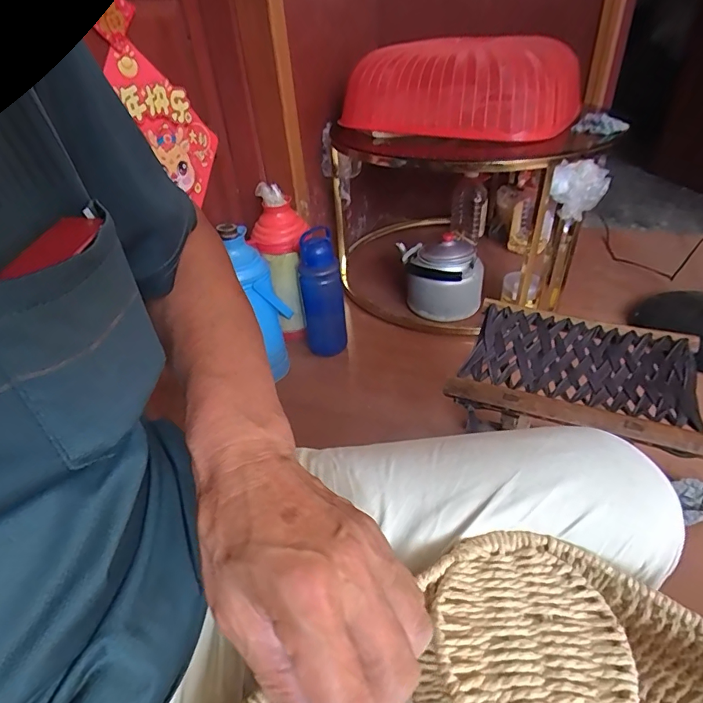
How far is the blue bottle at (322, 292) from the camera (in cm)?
116.4
